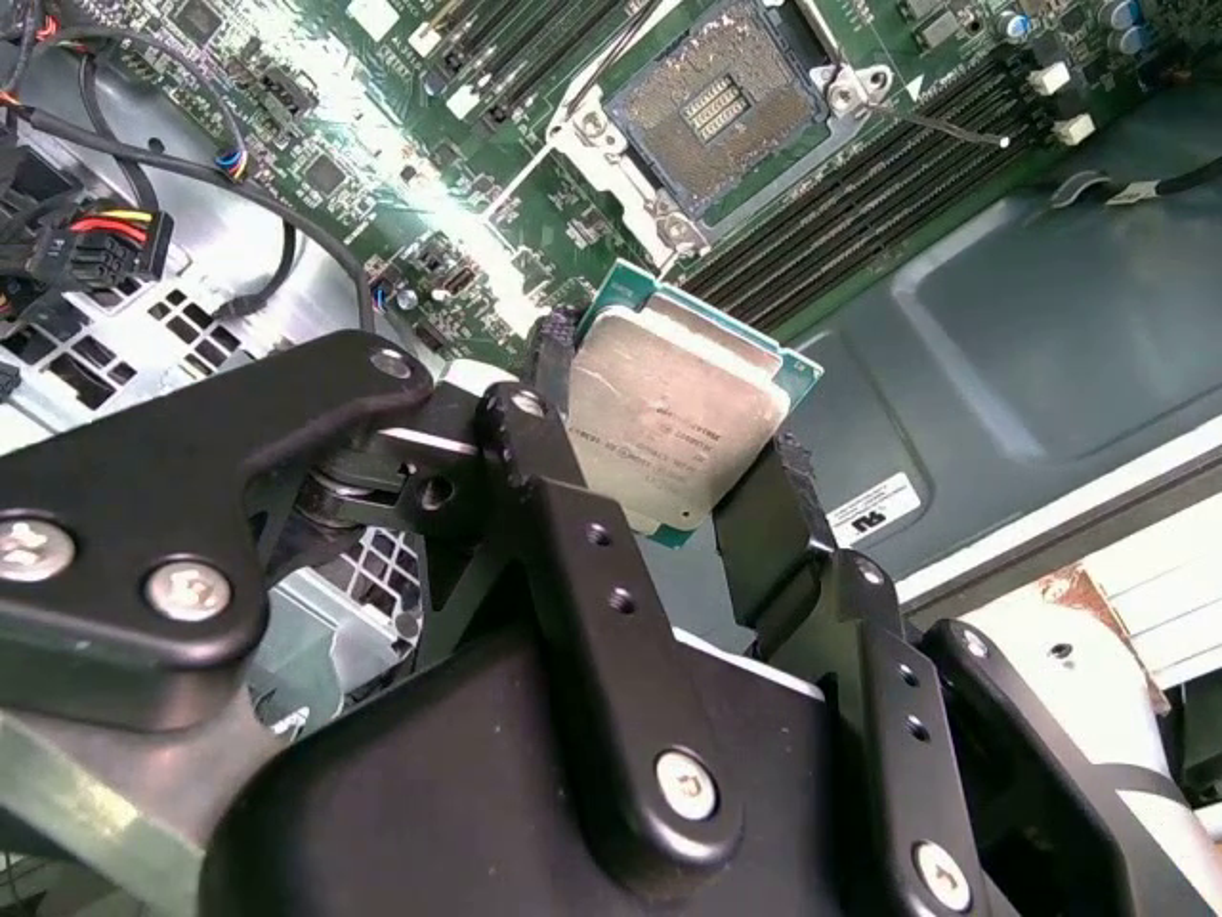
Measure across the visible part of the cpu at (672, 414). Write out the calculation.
Physical size ≈ 4.3 cm
Edge pixels: (572, 353), (752, 463)
Size in the image = √((752 − 572)² + (463 − 353)²) = 211 px
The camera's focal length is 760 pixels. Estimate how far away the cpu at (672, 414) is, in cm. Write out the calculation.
Depth = focal length × physical size / size in the image = 760 × 4.3 / 211 = 15.5 cm
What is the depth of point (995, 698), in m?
0.104
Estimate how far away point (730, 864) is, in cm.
6.7
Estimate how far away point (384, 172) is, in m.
0.272
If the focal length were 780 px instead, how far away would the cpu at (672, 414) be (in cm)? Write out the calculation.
Depth = focal length × physical size / size in the image = 780 × 4.3 / 211 = 15.9 cm
